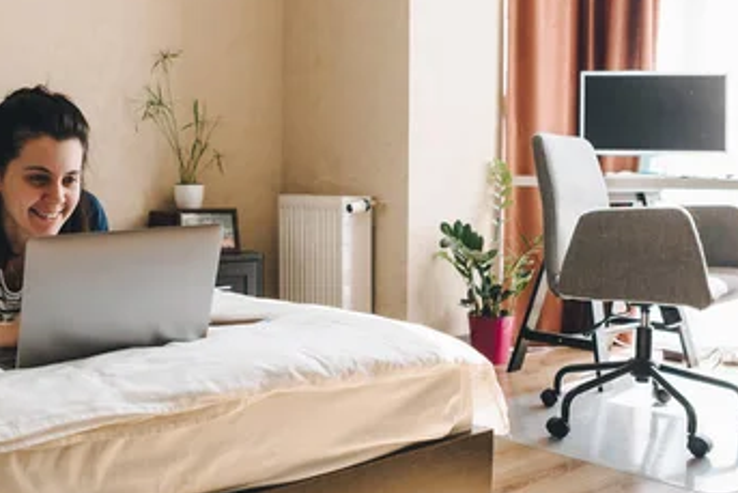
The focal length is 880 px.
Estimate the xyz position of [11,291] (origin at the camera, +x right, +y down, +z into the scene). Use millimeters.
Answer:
(-692, 88, 1659)

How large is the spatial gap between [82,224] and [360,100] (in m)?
2.17

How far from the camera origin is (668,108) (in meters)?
3.64

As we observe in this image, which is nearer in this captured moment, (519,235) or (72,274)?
(72,274)

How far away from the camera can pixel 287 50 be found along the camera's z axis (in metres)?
4.07

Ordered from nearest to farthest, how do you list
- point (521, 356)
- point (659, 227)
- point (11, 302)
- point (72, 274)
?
point (72, 274)
point (11, 302)
point (659, 227)
point (521, 356)

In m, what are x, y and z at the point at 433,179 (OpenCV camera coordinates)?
(0.27, -0.28, 3.70)

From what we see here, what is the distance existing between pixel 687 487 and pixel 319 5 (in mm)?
2573

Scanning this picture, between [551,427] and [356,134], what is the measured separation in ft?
5.36

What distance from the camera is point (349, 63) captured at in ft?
12.4

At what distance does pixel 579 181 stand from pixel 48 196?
6.35ft

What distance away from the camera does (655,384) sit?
2.89m

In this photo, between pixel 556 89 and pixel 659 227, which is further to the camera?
pixel 556 89

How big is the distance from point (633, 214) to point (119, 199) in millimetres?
2035

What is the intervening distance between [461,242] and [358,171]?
1.84 feet

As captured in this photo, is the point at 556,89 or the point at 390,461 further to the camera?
the point at 556,89

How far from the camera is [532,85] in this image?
3.96m

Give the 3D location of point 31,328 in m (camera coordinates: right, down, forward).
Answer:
(-0.50, 0.12, 1.26)

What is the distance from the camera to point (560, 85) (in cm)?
411

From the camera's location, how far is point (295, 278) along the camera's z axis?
3.83 metres

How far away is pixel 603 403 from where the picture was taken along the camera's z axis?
10.1 ft

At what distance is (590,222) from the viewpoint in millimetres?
2657

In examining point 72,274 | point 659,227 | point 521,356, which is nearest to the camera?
point 72,274
